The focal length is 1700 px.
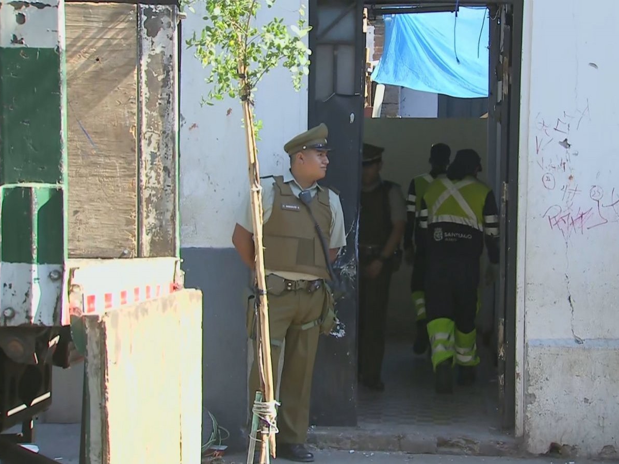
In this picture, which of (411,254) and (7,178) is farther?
(411,254)

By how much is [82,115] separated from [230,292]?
460 centimetres

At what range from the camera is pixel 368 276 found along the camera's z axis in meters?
13.9

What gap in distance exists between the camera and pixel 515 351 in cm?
1071

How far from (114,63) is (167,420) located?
1303mm

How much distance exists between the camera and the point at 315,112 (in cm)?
1078

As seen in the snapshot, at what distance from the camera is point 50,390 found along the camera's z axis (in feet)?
24.4

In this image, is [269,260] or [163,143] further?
[269,260]

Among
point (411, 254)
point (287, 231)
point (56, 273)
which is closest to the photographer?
point (56, 273)

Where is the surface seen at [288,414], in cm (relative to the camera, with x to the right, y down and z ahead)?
(-12, 109, 1015)

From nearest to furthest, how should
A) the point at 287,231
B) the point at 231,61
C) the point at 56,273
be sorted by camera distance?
the point at 56,273 → the point at 231,61 → the point at 287,231

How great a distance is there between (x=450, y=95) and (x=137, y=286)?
12392mm

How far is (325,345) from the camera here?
10.8 meters

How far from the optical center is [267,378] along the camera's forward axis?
6232 millimetres

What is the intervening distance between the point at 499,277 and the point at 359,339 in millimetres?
2279

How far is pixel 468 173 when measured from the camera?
13.2m

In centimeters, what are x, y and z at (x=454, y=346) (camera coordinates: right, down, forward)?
(115, 91, 1350)

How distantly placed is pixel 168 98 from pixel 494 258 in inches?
299

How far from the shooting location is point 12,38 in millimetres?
4896

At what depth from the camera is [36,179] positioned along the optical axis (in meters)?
4.95

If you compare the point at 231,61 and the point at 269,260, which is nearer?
the point at 231,61

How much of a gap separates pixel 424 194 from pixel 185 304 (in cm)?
749

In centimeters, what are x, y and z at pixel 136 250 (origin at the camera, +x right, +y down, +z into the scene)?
(-65, 7, 638)
